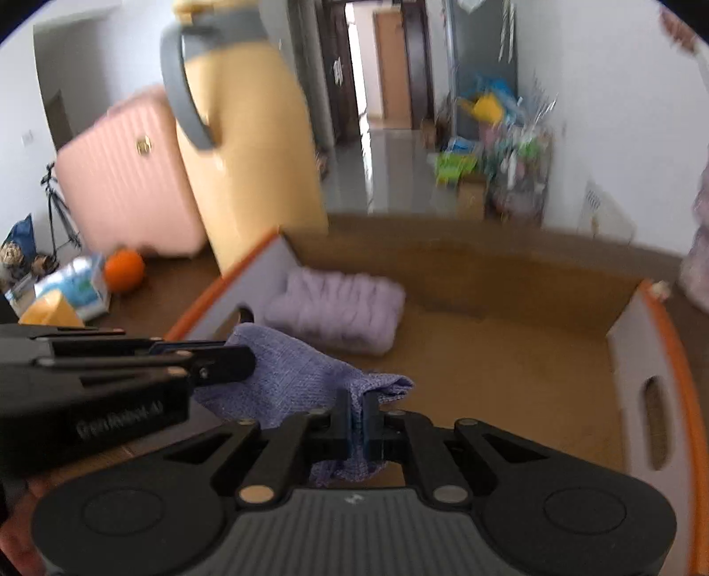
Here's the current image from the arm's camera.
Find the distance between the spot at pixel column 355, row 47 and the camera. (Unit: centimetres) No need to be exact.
It's roughly 337 centimetres from the lens.
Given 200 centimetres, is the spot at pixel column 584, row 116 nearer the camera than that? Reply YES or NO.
YES
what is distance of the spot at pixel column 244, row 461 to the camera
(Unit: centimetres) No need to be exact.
That's 8 centimetres.
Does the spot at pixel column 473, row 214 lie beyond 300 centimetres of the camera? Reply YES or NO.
NO
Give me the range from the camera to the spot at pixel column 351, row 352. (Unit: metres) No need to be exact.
Around 0.26 metres.
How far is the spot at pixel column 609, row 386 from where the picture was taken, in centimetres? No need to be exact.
Somewhere near 20 centimetres.
